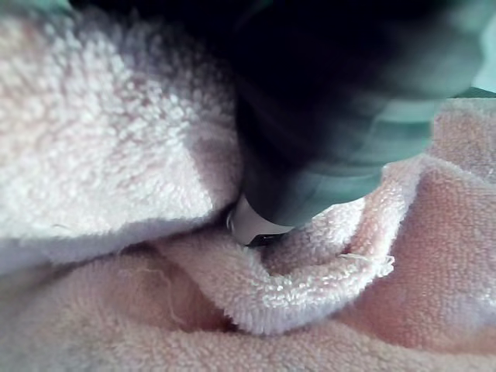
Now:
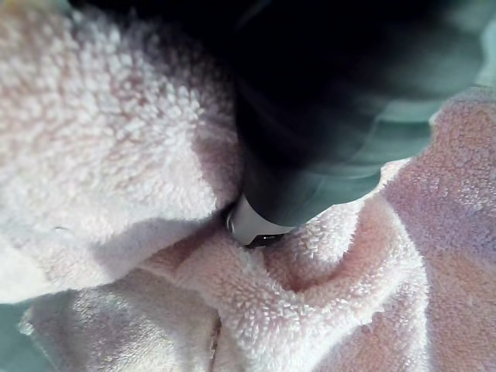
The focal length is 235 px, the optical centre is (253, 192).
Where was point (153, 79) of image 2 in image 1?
moved
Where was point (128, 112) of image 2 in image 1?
moved
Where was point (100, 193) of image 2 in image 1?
moved
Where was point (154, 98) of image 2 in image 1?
moved
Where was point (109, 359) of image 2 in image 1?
out of view
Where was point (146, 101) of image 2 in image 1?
moved
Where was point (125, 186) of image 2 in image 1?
moved
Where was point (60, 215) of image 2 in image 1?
moved
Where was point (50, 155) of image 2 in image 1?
moved
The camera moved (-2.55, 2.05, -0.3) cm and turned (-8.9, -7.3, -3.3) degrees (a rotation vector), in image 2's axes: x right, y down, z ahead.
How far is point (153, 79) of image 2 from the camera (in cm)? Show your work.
In image 1: it moved, so can't triangulate
Estimated depth ≈ 6.3 cm
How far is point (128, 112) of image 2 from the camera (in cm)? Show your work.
In image 1: it moved, so can't triangulate
Estimated depth ≈ 6.5 cm
